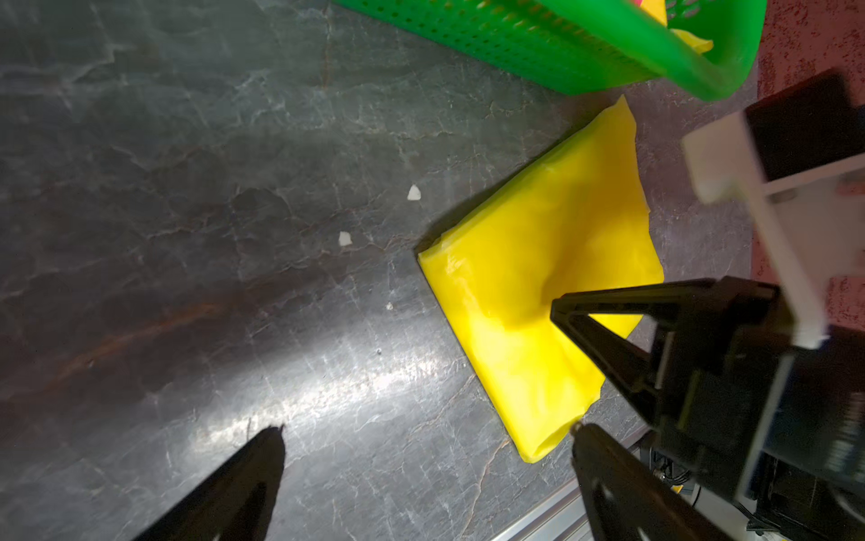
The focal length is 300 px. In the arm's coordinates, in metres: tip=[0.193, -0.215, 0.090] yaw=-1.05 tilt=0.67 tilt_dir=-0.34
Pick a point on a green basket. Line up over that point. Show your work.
Green basket: at (578, 46)
Spot straight below the gripper: (353, 361)
Error right in the picture: about 0.099 m
Error up in the picture: about 0.153 m
Picture right, in the arm's axes = (cos(yaw), sin(yaw)) = (cos(-1.05), sin(-1.05)) = (0.498, -0.867)
Picture up, in the arm's axes = (-sin(yaw), cos(yaw)) = (0.867, 0.498)
Move = error right * picture right + error up * picture up = 0.099 * (0.498, -0.867) + 0.153 * (0.867, 0.498) = (0.182, -0.010) m
Goal = tip + move = (0.193, -0.215) + (0.182, -0.010) = (0.375, -0.225) m
Length of the move = sqrt(0.182^2 + (-0.010)^2) = 0.182 m
Lined up before moving (within 0.02 m)? 0.182 >= 0.02, so no
